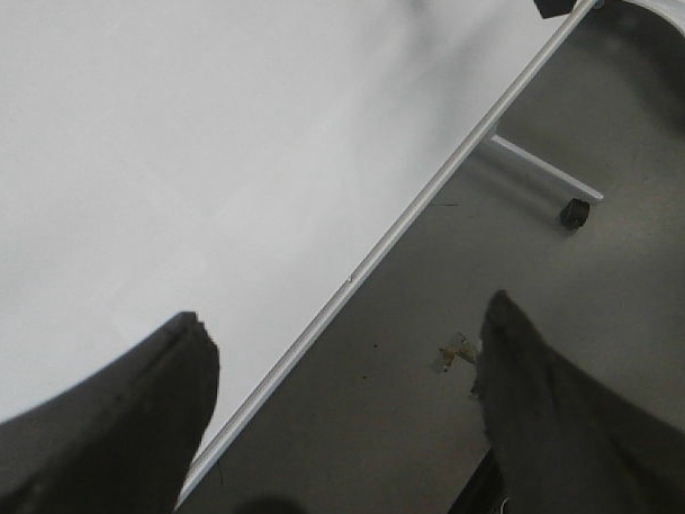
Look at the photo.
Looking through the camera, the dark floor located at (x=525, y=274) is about 123.3 cm away.
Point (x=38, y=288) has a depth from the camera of 33.4 cm.
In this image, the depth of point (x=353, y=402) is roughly 114.5 cm.
